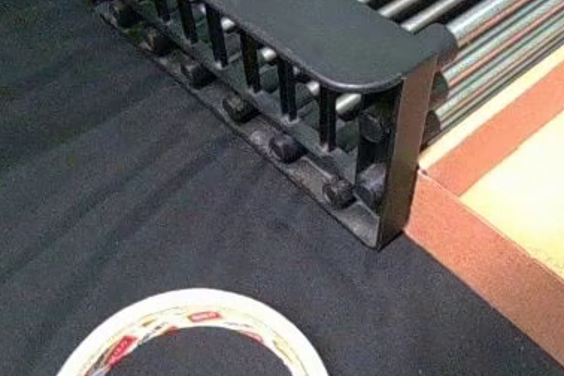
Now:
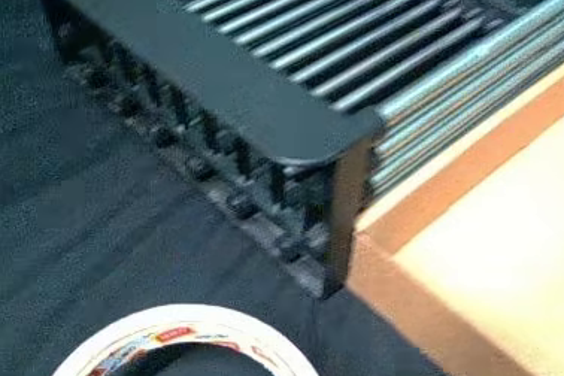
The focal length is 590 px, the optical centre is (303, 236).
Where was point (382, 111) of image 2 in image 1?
[452, 28]
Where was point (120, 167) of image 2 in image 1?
[153, 110]
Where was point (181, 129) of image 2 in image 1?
[218, 66]
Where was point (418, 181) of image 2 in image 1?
[488, 113]
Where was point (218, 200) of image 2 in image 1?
[261, 142]
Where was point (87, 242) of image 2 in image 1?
[120, 190]
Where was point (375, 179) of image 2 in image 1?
[440, 111]
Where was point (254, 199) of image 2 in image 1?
[300, 140]
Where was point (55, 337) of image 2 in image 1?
[90, 292]
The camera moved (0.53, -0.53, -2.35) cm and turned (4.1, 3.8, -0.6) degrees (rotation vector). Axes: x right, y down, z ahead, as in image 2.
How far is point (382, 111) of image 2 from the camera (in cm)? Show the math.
In image 1: (452, 28)
Lens distortion: small
Corrected for the turn = (452, 28) rotated by (-4.1, -3.8, 0.6) degrees = (410, 78)
Parallax in y = 78 - 111 = -33 px
Pixels from centre = 78 - 236 = -158 px
Depth = (focal length * move down - pixels from centre * move ahead) / parallax = (590 * (-0.53) - (-158) * (-2.35)) / (-33) = (-312.7 - 371.3) / (-33) = -684 / (-33) = 20.7 cm
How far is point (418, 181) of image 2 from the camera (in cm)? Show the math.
In image 1: (488, 113)
Lens distortion: small
Corrected for the turn = (488, 113) rotated by (-4.1, -3.8, 0.6) degrees = (445, 160)
Parallax in x = 445 - 418 = 27 px
Pixels from centre = 445 - 303 = 142 px
Depth = (focal length * move right - pixels from centre * move ahead) / parallax = (590 * 0.53 - 142 * (-2.35)) / 27 = (312.7 - (-333.7)) / 27 = 646.4 / 27 = 23.9 cm
